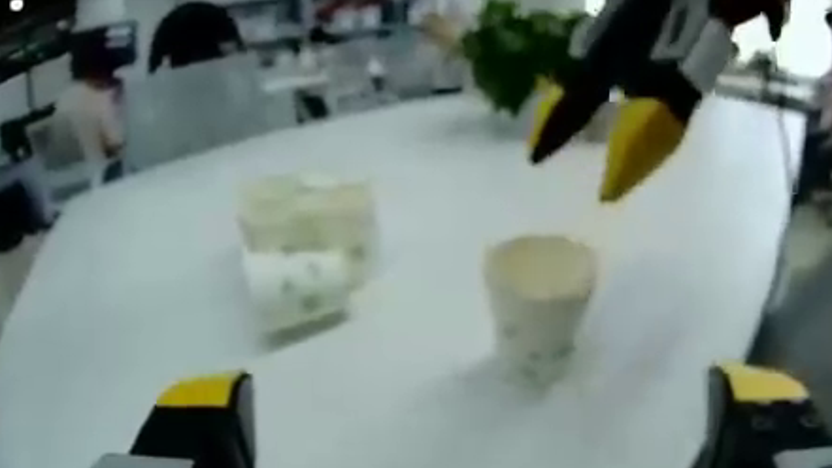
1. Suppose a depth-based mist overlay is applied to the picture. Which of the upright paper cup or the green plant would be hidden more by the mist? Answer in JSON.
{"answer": "the green plant"}
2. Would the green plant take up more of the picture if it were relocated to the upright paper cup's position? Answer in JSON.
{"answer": "yes"}
